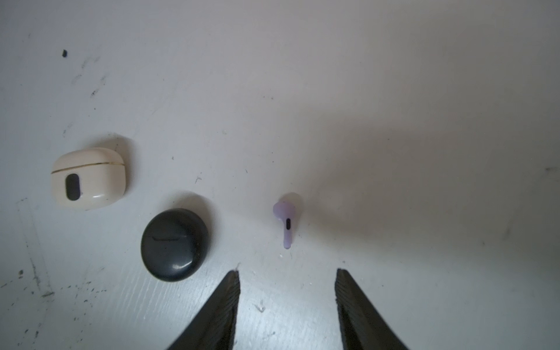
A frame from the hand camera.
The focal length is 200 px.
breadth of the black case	5 cm.
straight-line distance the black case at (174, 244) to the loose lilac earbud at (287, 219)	8 cm.
